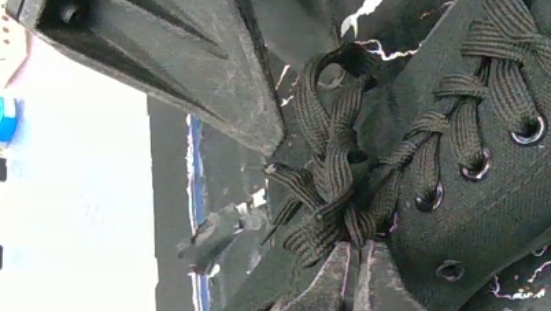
The distance from the camera to the surface at x=329, y=214 comes out to 6.5 inches.
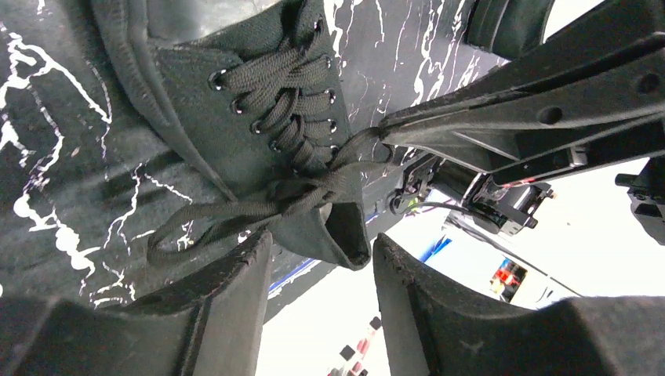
The distance from the camera to the surface at x=525, y=103 comes out to 6.2 inches.
